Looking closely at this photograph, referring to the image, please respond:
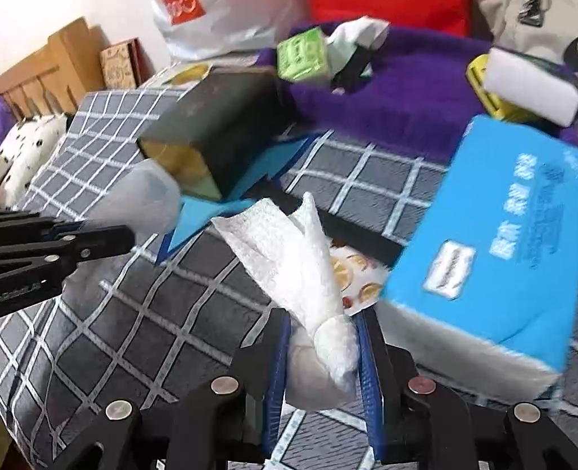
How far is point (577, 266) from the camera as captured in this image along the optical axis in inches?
4.58

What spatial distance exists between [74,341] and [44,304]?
0.069m

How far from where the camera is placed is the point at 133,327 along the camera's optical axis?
0.713 feet

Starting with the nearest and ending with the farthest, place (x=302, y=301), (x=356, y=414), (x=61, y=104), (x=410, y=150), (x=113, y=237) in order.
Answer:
1. (x=302, y=301)
2. (x=356, y=414)
3. (x=113, y=237)
4. (x=410, y=150)
5. (x=61, y=104)

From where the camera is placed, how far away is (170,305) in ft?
0.723

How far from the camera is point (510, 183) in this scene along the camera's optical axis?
153 mm

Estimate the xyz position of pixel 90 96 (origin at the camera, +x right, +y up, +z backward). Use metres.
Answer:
(-0.345, 0.230, -0.490)

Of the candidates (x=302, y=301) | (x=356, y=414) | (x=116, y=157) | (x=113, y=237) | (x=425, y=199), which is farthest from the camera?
(x=116, y=157)

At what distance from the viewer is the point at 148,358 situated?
7.88 inches

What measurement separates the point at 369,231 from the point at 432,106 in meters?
0.165

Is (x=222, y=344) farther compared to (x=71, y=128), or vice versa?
(x=71, y=128)

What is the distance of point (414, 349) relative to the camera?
15.1cm

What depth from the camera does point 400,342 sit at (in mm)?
155

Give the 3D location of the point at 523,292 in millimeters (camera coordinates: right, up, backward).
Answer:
(95, -24, -117)

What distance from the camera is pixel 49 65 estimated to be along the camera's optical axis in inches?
32.76

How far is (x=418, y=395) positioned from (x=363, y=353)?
0.024 m

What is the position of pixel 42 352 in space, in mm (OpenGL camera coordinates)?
(-200, -93, -217)

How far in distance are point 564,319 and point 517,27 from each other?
1.214ft

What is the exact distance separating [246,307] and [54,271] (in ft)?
0.376

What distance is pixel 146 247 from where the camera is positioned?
0.865 feet

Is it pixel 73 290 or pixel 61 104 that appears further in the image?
pixel 61 104

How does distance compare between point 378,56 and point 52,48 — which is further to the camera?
point 52,48

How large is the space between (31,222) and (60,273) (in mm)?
67
